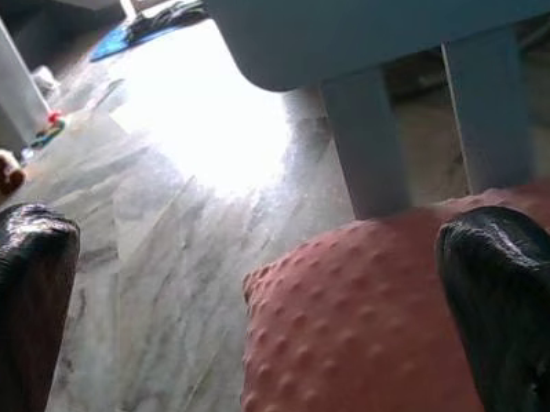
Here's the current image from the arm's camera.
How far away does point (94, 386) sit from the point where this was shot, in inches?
approximately 36.3 in
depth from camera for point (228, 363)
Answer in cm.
approximately 87.7 cm
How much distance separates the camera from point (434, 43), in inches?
approximately 15.8 in
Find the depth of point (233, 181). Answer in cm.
approximately 123.4 cm
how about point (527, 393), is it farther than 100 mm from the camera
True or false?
false
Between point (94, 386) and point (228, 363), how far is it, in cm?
approximately 24.2 cm
